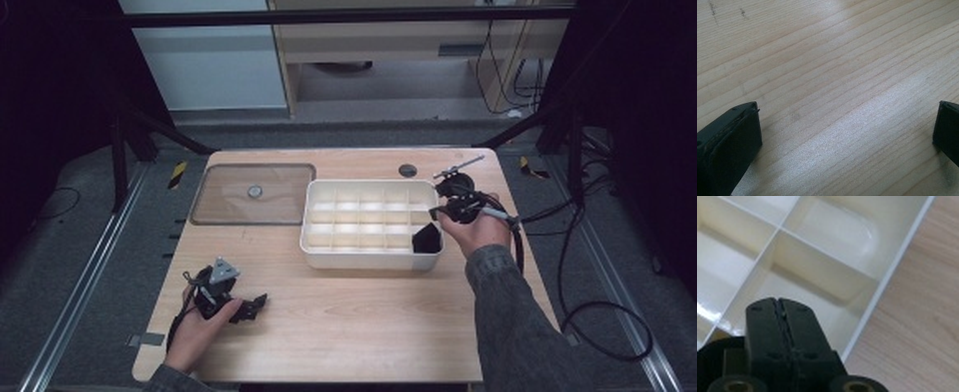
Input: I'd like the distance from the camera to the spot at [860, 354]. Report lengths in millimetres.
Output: 237 millimetres
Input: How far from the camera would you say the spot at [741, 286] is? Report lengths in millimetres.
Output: 185 millimetres
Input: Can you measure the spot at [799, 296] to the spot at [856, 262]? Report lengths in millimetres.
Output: 45 millimetres
